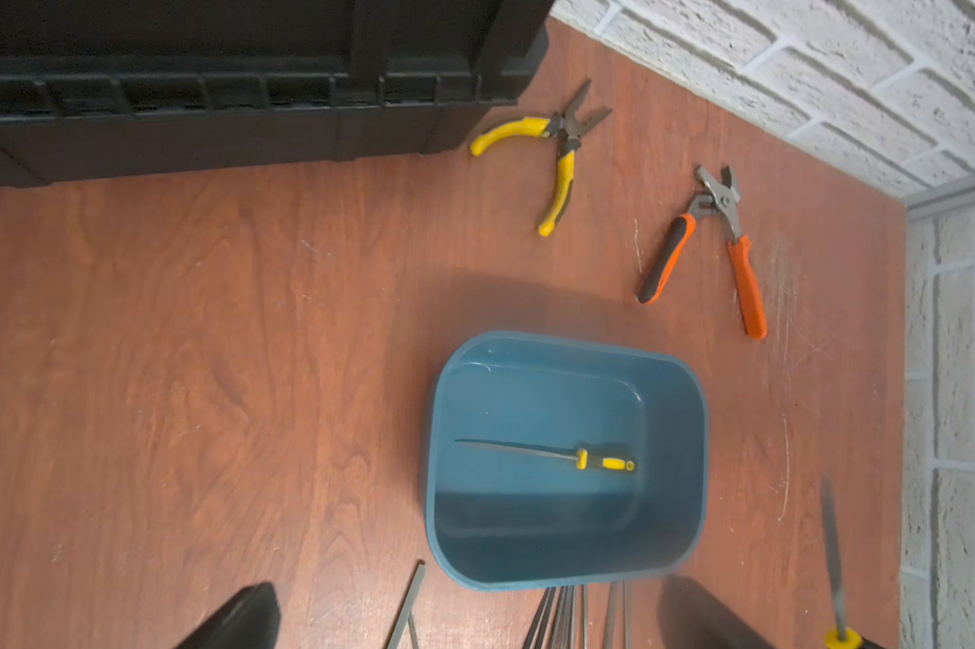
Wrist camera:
Distance from the end of the fingers to the teal storage box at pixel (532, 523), please. Reply in plain English. Answer: The distance from the fingertips to the teal storage box is 280 mm.
Distance the end effector must still advance to draw even with the toolbox at pixel (50, 81)? Reply in plain English. Answer: The gripper's remaining advance to be level with the toolbox at pixel (50, 81) is 140 mm.
vertical offset of the toolbox at pixel (50, 81) from the tool axis in the tool frame? Reply in plain English. Answer: In the tool frame, the up-or-down offset from the tool line to the toolbox at pixel (50, 81) is 108 mm up.
Which way must you shift to be aligned with the toolbox at pixel (50, 81): left or right? Reply in plain English. Answer: Horizontally, the toolbox at pixel (50, 81) is offset from the gripper to the left.
